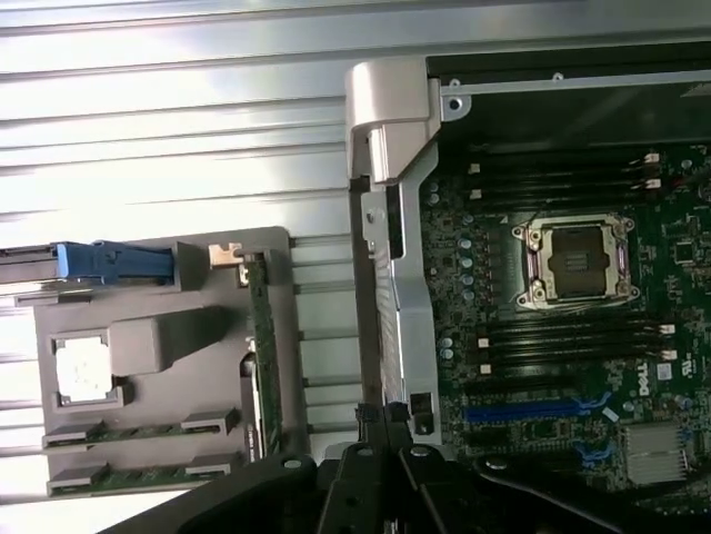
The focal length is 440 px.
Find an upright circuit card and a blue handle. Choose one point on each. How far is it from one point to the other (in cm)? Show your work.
Upright circuit card: at (262, 356), depth ≈ 29.7 cm
Blue handle: at (111, 263), depth ≈ 24.2 cm
Difference across the image ≈ 9.6 cm
Depth difference = 29.7 - 24.2 = 5.5 cm
Total distance = √(difference across the image² + depth difference²) = √(9.6² + 5.5²) = 11.1 cm
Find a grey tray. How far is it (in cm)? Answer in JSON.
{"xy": [164, 298], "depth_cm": 36.1}
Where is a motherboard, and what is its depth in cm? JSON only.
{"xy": [556, 334], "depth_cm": 35.4}
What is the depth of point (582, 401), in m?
0.35
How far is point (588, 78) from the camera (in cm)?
21.1
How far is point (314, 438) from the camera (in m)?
0.37
